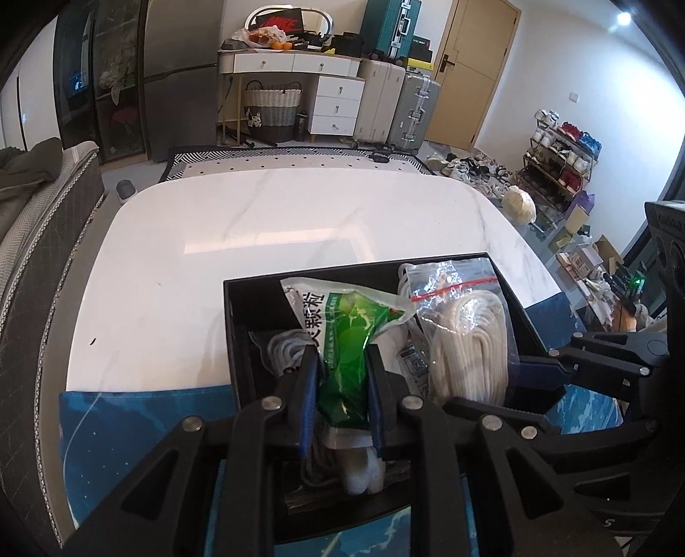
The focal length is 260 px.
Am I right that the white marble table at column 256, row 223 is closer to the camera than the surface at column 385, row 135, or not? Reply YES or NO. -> YES
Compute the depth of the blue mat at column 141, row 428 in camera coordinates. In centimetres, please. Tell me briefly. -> Looks like 11.4 cm.
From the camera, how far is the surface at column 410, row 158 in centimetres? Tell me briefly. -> I'd say 190.1 cm.
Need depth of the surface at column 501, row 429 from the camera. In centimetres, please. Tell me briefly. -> About 5.9 cm from the camera.
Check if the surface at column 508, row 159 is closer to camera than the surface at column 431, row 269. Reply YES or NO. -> NO
